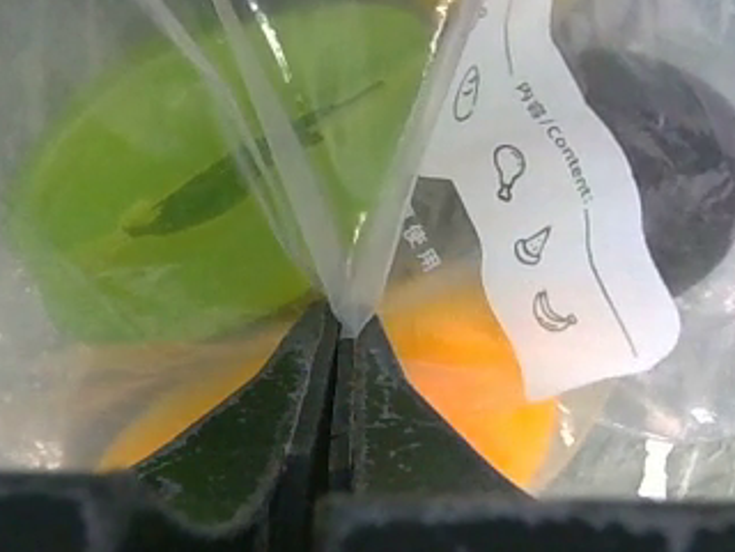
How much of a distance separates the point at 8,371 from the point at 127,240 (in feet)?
0.147

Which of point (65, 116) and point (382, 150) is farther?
point (65, 116)

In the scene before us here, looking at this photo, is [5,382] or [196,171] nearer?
[196,171]

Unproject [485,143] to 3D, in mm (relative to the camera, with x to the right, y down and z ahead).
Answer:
(21, -24, 162)

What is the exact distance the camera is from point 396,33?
167mm

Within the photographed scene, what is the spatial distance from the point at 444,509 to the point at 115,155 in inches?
5.82

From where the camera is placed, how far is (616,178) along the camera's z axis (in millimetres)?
160

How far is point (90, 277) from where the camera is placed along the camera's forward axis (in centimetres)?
17.5

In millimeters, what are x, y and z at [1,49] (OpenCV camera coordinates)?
(-76, -47, 184)

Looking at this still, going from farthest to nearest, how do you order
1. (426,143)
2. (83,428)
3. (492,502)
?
(83,428), (426,143), (492,502)

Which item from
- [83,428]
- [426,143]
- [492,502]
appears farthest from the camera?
[83,428]

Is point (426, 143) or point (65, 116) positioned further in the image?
point (65, 116)

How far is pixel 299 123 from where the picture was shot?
16.5 centimetres

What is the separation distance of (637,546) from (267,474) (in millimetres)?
52

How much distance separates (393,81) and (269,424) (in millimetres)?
89

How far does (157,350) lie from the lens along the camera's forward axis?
180 millimetres

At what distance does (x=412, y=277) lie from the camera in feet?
0.535

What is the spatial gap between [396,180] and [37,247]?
72mm

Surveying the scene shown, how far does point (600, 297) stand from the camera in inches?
6.40

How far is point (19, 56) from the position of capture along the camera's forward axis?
0.608 ft

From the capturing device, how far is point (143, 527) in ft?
0.128

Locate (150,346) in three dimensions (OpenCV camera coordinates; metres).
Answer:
(-0.043, 0.014, 0.180)

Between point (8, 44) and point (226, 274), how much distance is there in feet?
0.223
